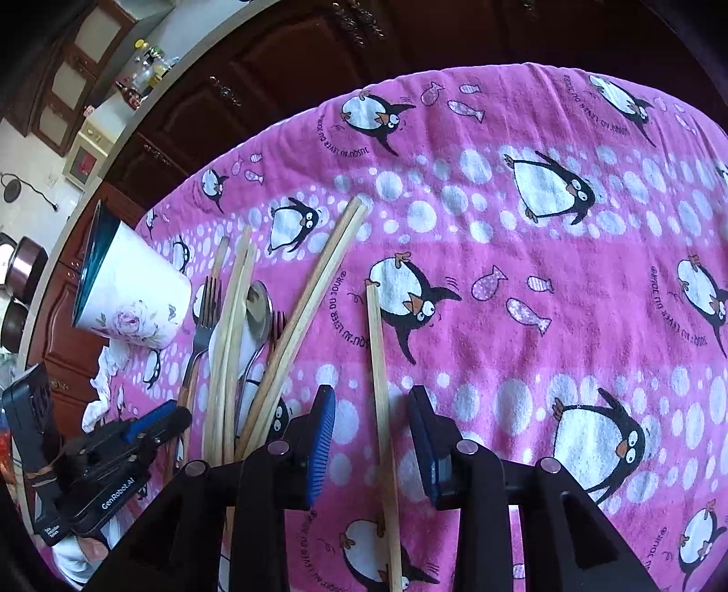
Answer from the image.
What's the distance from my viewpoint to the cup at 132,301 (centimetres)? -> Its depth is about 18.9 cm.
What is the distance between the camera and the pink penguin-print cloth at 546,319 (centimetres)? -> That's 11.2 cm.
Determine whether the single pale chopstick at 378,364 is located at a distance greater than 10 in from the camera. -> No
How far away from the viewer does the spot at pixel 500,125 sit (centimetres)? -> I'd say 13.2 cm.
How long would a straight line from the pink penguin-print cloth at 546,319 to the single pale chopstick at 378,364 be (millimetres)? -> About 86 mm apart.
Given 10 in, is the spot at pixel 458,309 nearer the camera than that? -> Yes
